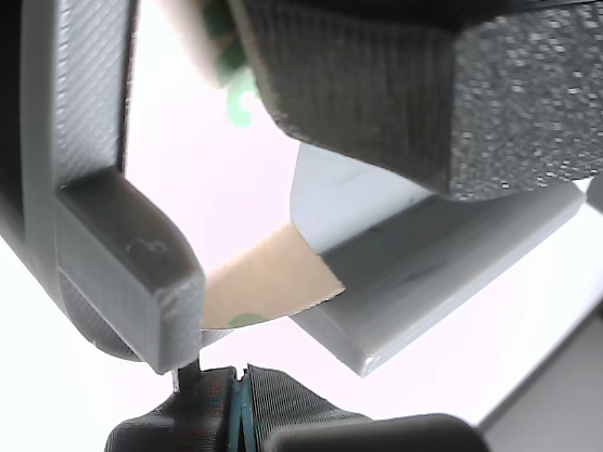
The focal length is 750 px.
Pixel (2, 444) appears at a camera distance of 182 millimeters.
Pixel (313, 229) appears at a camera distance of 130 millimeters.
Pixel (376, 136) appears at a camera distance of 77 millimeters.
Pixel (194, 76) appears at a camera distance of 87 millimeters.
Pixel (534, 37) appears at a camera distance of 58 millimeters.
Pixel (507, 157) appears at a camera distance of 75 millimeters.
Measured point to point, pixel (507, 157) and pixel (534, 37) are 19 millimeters apart.
